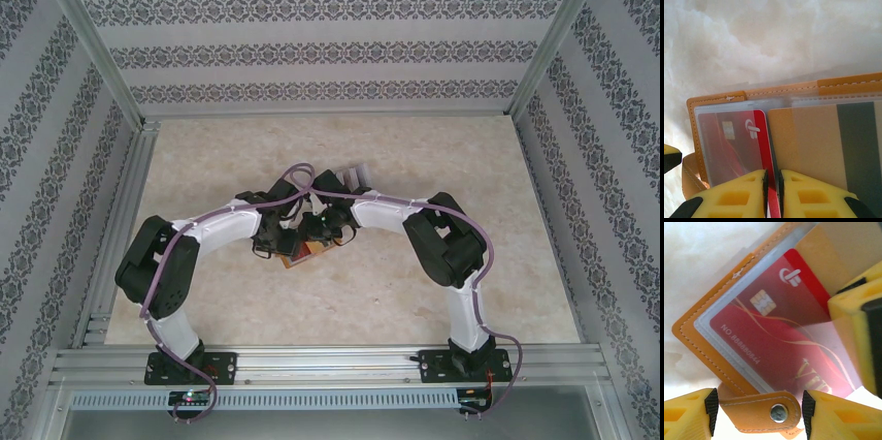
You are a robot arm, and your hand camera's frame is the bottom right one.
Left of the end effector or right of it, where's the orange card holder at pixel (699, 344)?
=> left
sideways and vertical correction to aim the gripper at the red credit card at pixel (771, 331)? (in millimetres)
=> 5 to the right, 33 up
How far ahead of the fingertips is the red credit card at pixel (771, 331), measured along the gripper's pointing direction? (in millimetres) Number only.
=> 12
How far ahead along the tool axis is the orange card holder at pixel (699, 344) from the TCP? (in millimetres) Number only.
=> 10
